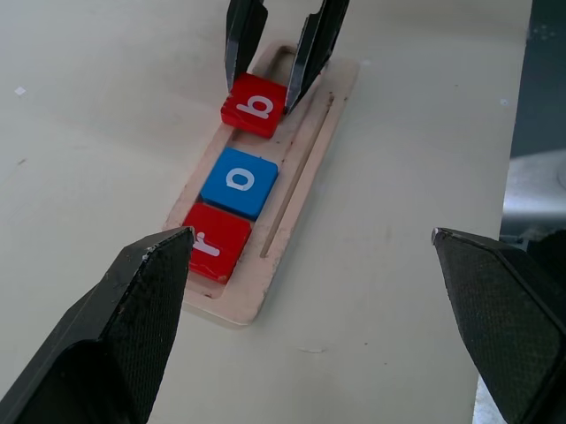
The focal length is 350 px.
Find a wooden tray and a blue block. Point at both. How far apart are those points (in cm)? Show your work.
Wooden tray: pixel (297, 146), depth ≈ 19.1 cm
Blue block: pixel (239, 185), depth ≈ 17.5 cm
Difference in the image plane ≈ 3.7 cm
Depth difference = 19.1 - 17.5 = 1.6 cm
Straight-line distance = √(difference in the image plane² + depth difference²) = √(3.7² + 1.6²) = 4.0 cm
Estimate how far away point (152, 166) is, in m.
0.19
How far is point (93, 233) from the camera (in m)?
0.17
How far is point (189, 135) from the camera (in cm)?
19.6
